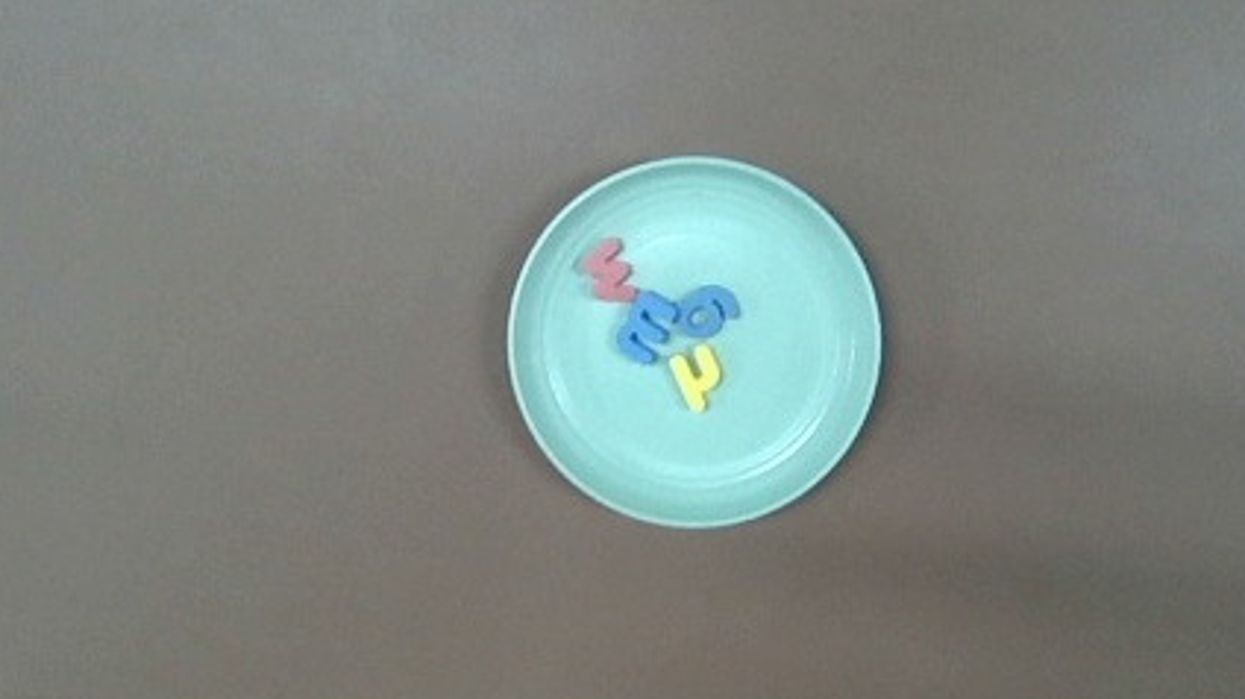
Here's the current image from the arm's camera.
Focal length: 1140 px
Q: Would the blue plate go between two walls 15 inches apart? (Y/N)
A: Y.
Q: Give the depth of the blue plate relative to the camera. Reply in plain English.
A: Around 24.5 inches.
